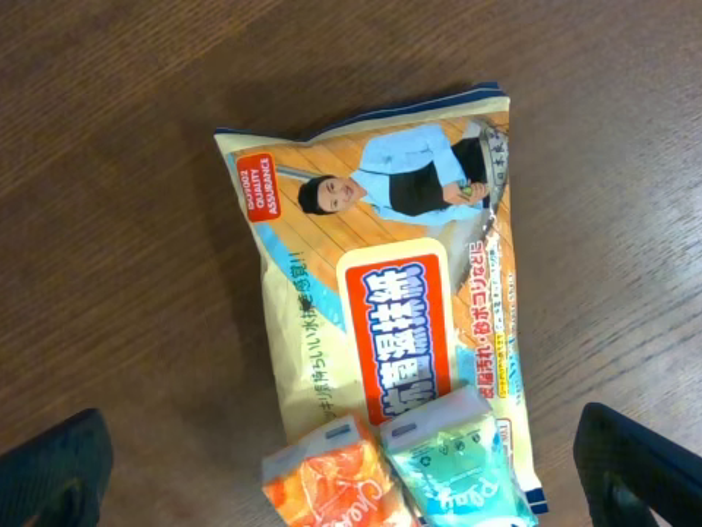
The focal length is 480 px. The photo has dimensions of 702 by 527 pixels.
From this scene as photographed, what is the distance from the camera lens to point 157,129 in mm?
229

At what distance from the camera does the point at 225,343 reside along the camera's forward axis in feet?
0.819

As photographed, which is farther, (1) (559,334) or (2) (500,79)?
(1) (559,334)

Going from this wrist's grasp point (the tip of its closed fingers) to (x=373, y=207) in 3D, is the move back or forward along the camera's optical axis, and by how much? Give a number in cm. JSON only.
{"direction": "forward", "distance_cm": 11.2}

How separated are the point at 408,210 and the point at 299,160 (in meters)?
0.052

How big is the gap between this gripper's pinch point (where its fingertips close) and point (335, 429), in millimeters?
137

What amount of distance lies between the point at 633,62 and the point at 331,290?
0.194 metres

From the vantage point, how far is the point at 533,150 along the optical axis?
0.246 meters

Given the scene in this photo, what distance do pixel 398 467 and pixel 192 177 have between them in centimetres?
16.9

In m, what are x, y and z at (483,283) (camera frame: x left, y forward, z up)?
(-0.060, 0.218, -0.009)

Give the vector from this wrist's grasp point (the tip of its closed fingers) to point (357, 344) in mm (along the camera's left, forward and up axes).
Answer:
(-5, 128, -4)

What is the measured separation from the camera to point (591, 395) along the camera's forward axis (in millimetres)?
273

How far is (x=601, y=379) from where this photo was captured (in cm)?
27.2

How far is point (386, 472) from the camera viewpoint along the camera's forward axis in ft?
0.730

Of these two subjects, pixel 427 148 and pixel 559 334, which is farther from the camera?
pixel 559 334

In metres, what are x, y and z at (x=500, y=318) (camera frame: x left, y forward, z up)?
(-0.070, 0.223, -0.026)

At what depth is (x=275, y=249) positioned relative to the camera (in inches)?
8.28

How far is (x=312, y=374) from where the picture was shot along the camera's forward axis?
0.226 metres

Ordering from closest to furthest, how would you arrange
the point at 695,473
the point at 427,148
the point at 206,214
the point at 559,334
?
the point at 695,473 → the point at 427,148 → the point at 206,214 → the point at 559,334

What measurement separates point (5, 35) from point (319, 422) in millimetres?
236

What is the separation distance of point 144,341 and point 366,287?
4.83 inches

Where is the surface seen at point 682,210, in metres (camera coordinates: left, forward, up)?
(-0.180, 0.258, 0.029)

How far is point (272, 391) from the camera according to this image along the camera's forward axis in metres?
0.256

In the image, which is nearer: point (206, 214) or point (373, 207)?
point (373, 207)

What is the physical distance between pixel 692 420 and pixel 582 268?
12.1 centimetres

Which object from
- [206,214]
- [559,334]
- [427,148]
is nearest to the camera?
[427,148]

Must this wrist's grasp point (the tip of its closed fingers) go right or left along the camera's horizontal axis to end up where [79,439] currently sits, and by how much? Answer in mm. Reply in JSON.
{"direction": "left", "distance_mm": 47}
